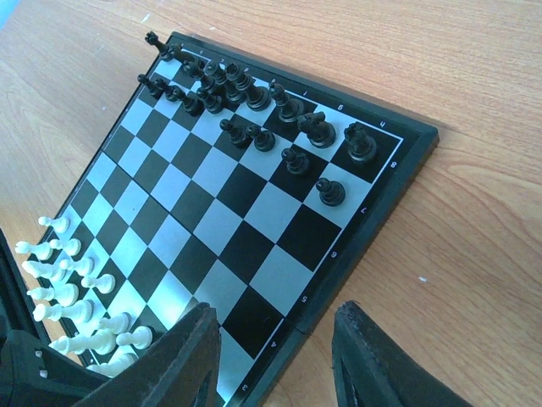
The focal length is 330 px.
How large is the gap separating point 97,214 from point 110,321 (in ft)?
0.354

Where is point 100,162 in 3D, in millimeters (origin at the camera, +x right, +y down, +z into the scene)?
(-172, -41, 331)

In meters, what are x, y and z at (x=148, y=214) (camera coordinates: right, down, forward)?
(-0.103, 0.010, 0.277)

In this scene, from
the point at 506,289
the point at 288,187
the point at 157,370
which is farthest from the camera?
the point at 288,187

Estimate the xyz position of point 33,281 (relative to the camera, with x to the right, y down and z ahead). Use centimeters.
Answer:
(-25.7, 8.4, 35.4)

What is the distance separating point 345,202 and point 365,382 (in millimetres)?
145

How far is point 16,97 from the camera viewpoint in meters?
0.511

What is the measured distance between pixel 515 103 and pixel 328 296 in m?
0.154

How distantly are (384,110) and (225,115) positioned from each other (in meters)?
0.124

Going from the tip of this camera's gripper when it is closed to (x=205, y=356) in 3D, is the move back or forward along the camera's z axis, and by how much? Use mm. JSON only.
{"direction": "back", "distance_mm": 18}

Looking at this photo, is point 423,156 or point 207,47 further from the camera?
point 207,47

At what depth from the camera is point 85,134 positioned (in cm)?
38.8

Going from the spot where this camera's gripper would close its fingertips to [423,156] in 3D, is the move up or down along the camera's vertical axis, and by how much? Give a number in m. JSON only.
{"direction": "up", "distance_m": 0.061}

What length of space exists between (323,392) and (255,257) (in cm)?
9.0

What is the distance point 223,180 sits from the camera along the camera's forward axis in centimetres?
25.1

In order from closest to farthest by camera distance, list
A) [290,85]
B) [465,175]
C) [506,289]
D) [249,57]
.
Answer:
[506,289]
[465,175]
[290,85]
[249,57]

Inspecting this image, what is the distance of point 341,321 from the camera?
83 mm

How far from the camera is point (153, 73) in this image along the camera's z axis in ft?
1.085

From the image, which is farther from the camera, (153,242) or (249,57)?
(249,57)

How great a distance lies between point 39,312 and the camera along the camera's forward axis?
0.812 ft

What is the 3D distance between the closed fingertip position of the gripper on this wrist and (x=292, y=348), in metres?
0.111

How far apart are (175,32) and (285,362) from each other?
0.321 meters

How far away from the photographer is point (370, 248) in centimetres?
20.3

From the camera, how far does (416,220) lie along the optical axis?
19.6cm

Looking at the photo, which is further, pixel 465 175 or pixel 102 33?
pixel 102 33

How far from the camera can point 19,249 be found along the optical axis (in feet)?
1.005

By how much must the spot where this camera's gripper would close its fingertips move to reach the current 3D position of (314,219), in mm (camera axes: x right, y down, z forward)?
(26, -24, 113)
